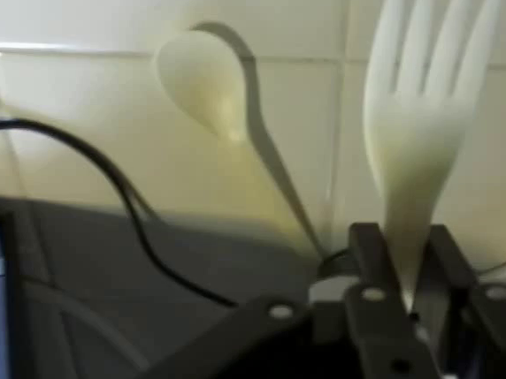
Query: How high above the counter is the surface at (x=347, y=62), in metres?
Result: 0.000 m.
